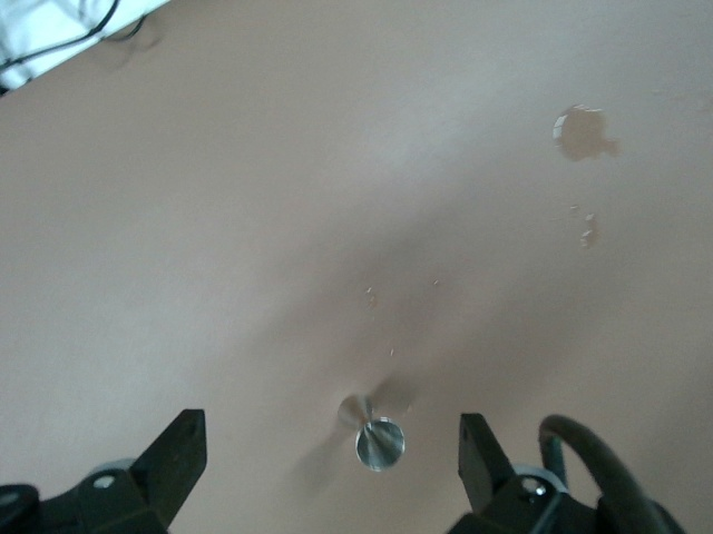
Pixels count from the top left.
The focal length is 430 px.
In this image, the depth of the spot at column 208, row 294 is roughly forty-nine centimetres.
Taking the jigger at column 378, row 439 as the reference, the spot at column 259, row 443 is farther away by eight centimetres.
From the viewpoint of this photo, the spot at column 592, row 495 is fifty-eight centimetres away.
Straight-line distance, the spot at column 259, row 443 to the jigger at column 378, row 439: sixteen centimetres.
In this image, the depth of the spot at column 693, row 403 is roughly sixty-three centimetres.
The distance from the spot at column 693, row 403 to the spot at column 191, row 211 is seventy-four centimetres.
